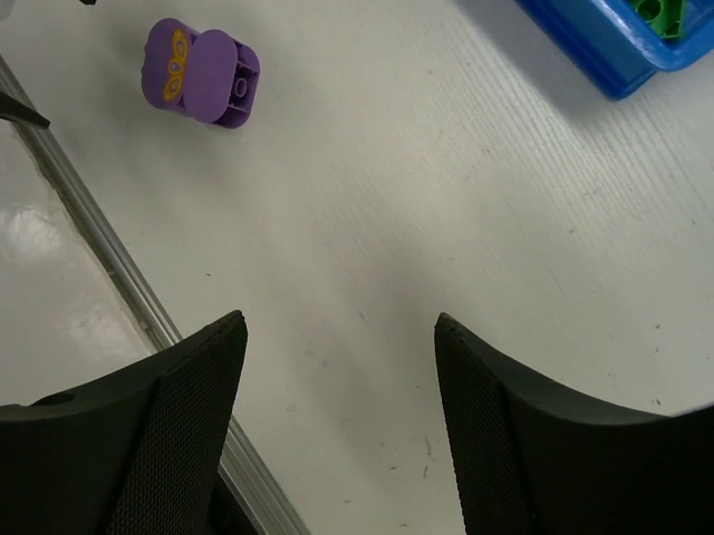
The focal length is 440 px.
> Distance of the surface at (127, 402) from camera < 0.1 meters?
yes
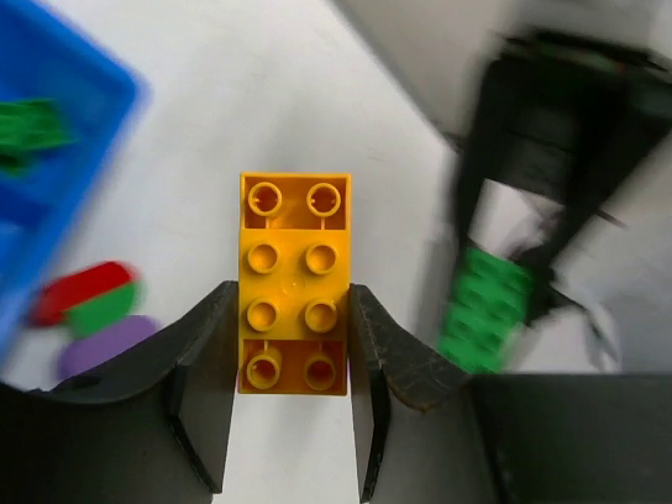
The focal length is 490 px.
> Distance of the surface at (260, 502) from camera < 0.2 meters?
no
